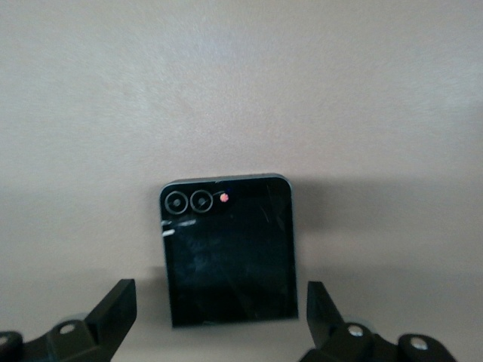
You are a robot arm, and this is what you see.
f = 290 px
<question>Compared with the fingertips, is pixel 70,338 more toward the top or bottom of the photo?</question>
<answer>bottom</answer>
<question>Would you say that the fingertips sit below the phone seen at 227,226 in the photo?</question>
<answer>yes</answer>
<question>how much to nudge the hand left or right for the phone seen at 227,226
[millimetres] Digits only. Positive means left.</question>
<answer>-2</answer>
